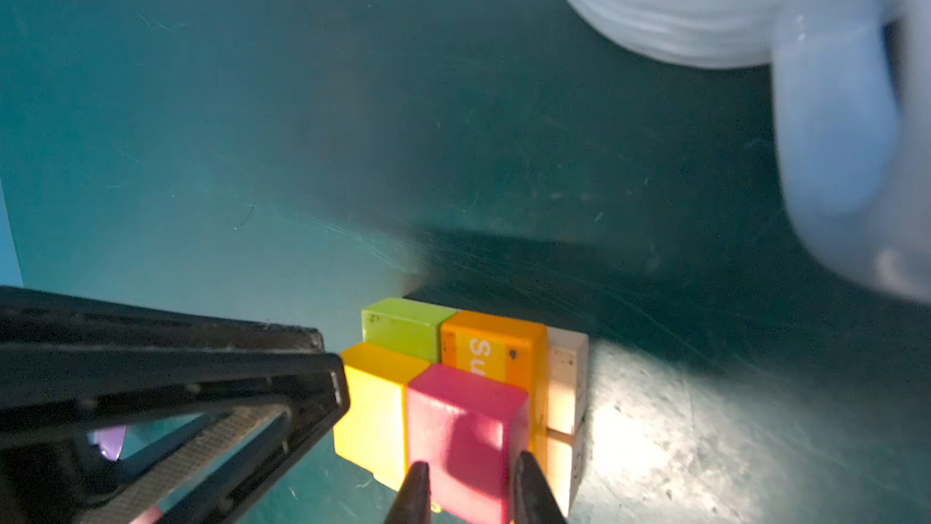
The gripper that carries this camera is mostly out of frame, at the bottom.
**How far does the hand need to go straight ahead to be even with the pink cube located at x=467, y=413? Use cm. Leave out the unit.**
0.6

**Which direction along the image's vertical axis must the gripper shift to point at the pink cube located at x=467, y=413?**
up

